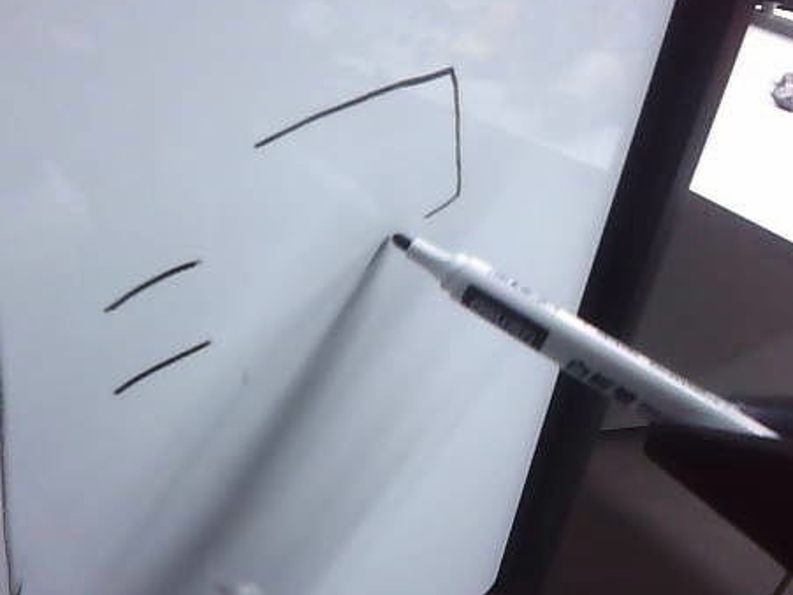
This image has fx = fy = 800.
(1) Work out how long the marker pen located at (581, 349) is. Tell me briefly.
Solution: 114 millimetres.
(2) 33 millimetres of clearance, enough for the marker pen located at (581, 349)? Write 1 for yes and 0 for no.
Solution: 1
